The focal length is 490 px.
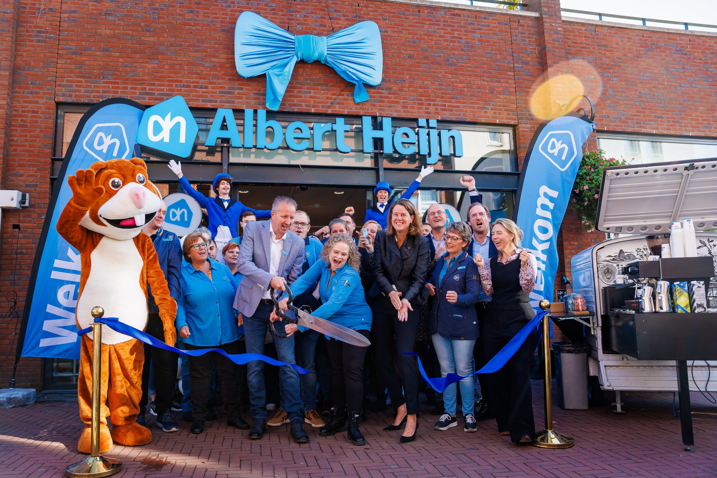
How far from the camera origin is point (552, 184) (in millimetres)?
7895

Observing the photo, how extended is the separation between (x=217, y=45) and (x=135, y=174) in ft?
14.7

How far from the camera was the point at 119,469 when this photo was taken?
11.9 ft

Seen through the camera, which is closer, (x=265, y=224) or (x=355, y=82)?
(x=265, y=224)

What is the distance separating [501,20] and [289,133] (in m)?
4.53

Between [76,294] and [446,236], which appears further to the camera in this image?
[76,294]

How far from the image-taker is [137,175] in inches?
171

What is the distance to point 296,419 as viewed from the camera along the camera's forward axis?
175 inches

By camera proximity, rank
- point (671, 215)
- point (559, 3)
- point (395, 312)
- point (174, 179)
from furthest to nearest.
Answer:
point (559, 3) → point (174, 179) → point (671, 215) → point (395, 312)

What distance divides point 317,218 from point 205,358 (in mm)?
8166

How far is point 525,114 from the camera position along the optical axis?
8.88 meters

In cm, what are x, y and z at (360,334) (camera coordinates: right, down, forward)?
(2, 81, 417)

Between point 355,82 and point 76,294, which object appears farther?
point 355,82

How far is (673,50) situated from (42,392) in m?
12.4

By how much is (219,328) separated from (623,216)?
4467mm

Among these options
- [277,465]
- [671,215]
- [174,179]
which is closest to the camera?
[277,465]

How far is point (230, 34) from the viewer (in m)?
8.05

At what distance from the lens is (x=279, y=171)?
797cm

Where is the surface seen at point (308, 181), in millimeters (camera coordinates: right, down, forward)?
(-822, -943, 8039)

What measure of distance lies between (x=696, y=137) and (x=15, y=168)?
11.9 m

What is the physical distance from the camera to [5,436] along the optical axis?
15.1 ft

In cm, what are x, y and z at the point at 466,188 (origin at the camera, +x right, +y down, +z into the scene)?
(187, -88, 853)

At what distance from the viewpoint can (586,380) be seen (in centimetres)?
554
